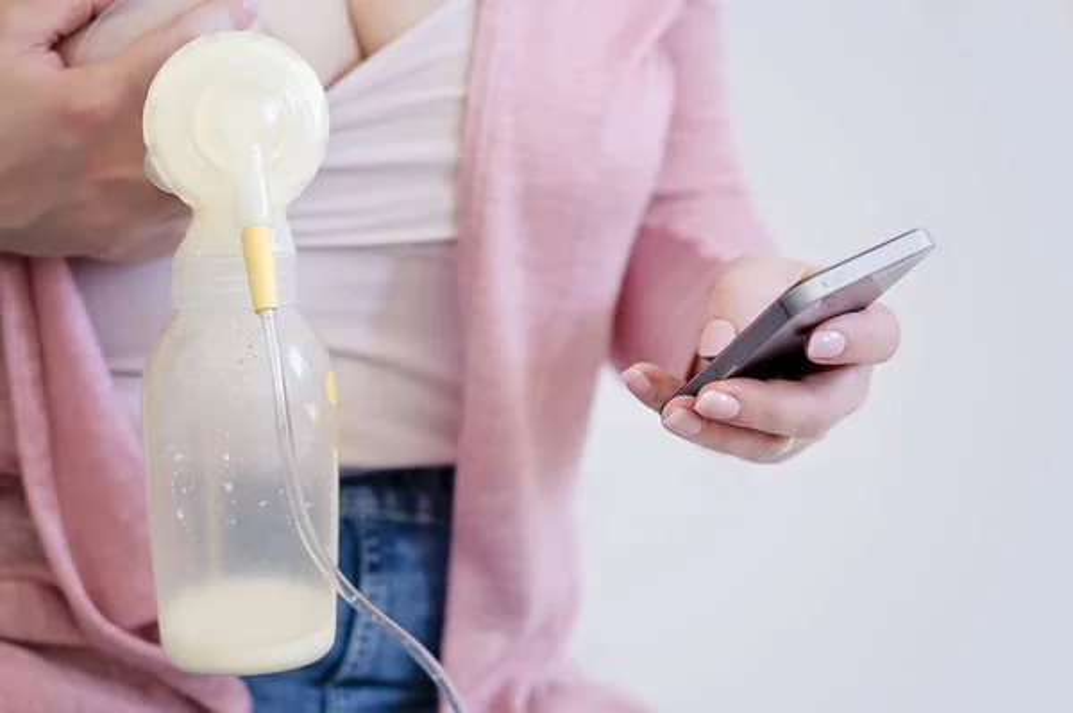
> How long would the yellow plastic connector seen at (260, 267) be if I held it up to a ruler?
Roughly 1 in.
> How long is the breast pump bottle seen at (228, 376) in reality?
Roughly 8 in.
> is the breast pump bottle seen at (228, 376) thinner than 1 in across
No.
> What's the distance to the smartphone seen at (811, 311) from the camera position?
Roughly 22 in.
